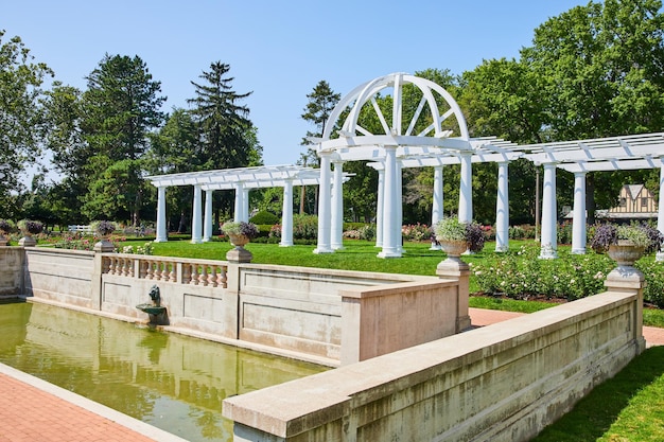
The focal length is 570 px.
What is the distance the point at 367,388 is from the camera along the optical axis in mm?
4062

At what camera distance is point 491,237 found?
42.0 metres

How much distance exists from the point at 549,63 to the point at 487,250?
71.8 feet

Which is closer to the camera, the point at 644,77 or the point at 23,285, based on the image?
the point at 23,285

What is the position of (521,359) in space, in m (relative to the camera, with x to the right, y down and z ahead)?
(2.09, 1.53, 6.29)

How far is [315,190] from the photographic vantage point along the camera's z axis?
233 feet

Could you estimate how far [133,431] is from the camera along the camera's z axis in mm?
6949

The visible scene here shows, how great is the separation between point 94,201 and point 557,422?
54734 mm

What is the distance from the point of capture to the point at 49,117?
1991 inches

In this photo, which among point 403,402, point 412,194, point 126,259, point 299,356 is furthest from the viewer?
point 412,194

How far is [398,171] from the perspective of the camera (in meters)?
26.2

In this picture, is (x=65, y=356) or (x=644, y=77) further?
(x=644, y=77)

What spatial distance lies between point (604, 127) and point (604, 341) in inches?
1373

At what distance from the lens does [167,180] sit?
1656 inches

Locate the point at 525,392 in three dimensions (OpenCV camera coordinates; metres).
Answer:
(2.15, 1.91, 6.35)

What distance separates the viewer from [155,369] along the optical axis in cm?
1171

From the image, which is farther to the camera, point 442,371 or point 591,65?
point 591,65

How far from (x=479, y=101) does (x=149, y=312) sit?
1422 inches

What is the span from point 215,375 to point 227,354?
1627 millimetres

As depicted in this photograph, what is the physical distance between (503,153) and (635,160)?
19.0 feet

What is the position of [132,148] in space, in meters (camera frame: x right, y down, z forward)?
(-21.73, -7.84, 62.03)

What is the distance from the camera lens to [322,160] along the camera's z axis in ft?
81.0

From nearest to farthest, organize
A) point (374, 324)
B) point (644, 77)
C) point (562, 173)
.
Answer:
point (374, 324) → point (644, 77) → point (562, 173)
